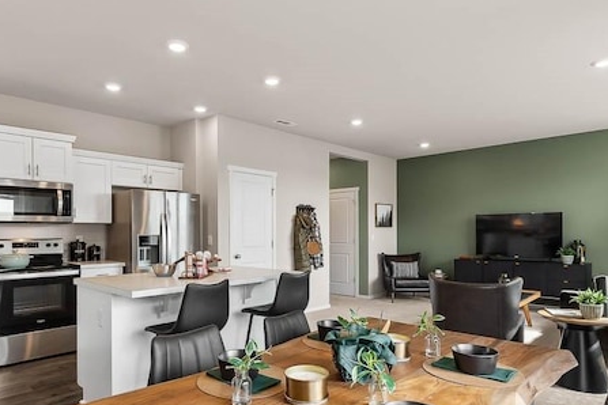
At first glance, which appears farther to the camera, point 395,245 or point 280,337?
point 395,245

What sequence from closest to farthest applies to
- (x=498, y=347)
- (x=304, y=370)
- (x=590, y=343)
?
(x=304, y=370), (x=498, y=347), (x=590, y=343)

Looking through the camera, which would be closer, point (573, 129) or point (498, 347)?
point (498, 347)

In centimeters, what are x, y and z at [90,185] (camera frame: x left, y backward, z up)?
(245, -471, 19)

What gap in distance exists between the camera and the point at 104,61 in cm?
365

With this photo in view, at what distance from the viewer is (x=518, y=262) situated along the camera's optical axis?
722cm

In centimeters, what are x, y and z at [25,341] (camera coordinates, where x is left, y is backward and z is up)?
(271, -383, -135)

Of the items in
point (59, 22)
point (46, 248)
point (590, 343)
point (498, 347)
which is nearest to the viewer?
point (498, 347)

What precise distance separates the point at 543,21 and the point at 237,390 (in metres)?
3.34

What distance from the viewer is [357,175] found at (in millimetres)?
8540

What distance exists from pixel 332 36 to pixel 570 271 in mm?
5540

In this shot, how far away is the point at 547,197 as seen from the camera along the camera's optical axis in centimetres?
737

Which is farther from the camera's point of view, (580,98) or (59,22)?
(580,98)

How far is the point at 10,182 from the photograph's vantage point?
400 centimetres

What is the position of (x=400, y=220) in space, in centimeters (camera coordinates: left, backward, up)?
(-195, -900, -40)

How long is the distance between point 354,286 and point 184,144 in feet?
14.2

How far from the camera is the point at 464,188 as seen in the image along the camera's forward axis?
821 centimetres

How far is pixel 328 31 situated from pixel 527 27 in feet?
4.75

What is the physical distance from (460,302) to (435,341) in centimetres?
227

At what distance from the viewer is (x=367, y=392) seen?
4.40ft

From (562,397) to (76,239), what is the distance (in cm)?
498

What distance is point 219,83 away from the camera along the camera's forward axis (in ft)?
14.0

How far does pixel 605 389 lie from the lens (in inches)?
135
